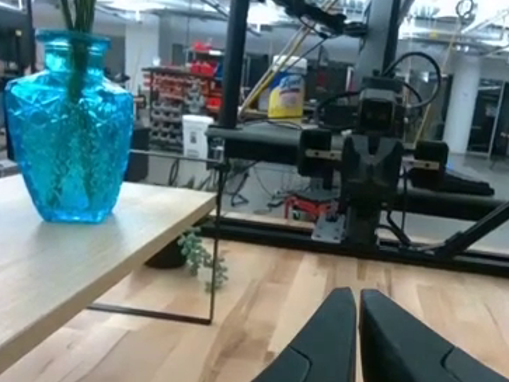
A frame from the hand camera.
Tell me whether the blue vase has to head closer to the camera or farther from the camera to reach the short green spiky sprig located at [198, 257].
farther
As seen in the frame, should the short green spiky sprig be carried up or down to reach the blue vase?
up
